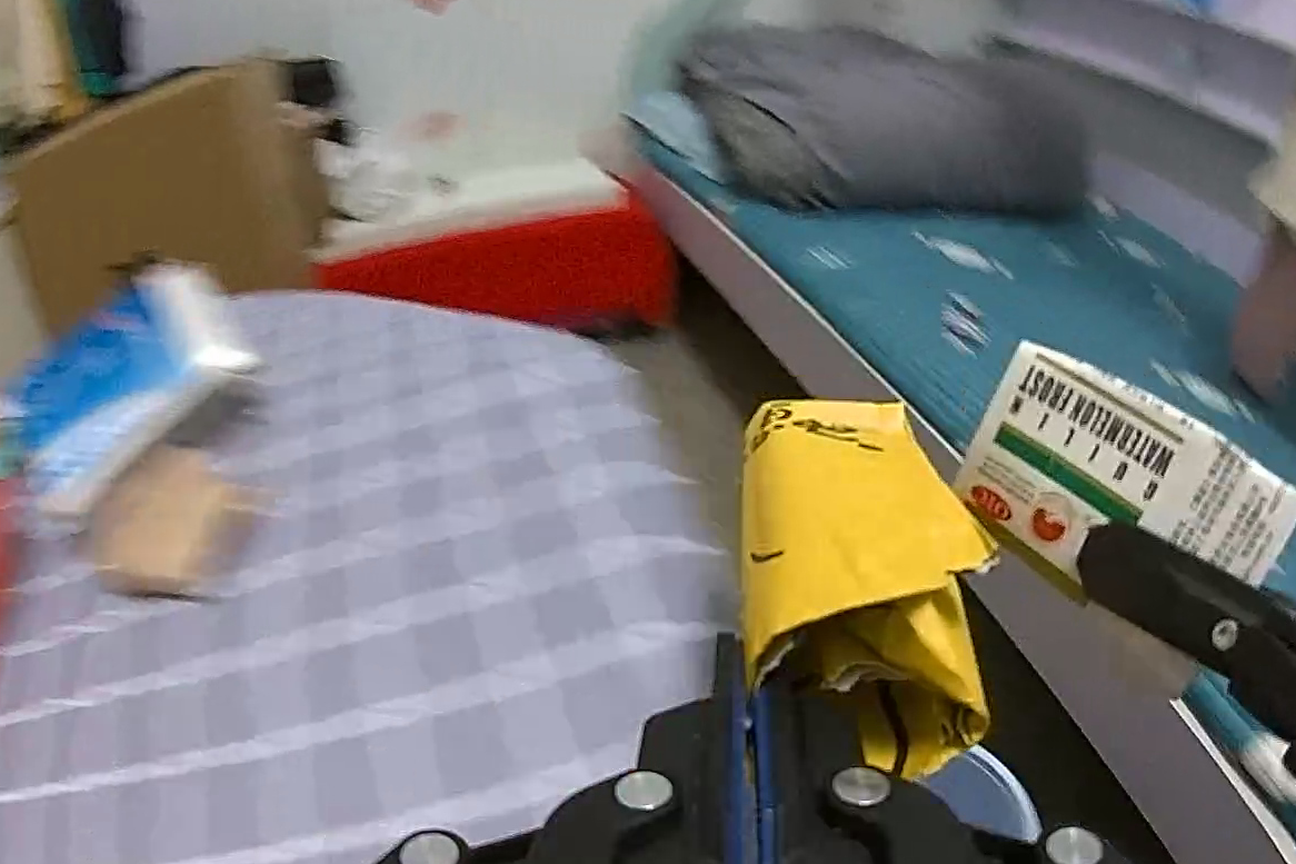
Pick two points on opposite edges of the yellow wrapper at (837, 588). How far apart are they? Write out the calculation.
Real span ≈ 3.7 cm
Endpoints: (744, 585), (959, 592)
Span in pixels = √((959 - 744)² + (592 - 585)²) = 215 px
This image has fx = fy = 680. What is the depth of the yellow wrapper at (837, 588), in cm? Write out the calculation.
Distance = focal length · real span / span in pixels = 680 · 3.7 / 215 = 11.7 cm
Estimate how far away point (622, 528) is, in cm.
21.9
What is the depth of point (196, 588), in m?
0.179
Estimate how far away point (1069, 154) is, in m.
1.289
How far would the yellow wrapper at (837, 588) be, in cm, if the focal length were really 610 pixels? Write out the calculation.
Distance = focal length · real span / span in pixels = 610 · 3.7 / 215 = 10.5 cm
